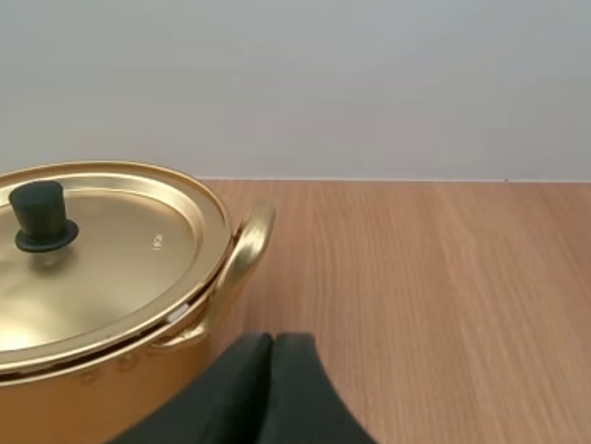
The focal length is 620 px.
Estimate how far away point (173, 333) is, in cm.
24.6
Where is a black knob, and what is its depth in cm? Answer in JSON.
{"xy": [37, 202], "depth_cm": 26.1}
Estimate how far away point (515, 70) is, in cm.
44.8
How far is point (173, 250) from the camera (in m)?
0.279
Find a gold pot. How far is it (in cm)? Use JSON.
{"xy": [43, 331], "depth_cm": 22.9}
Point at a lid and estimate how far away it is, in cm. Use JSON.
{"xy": [23, 271], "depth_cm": 25.8}
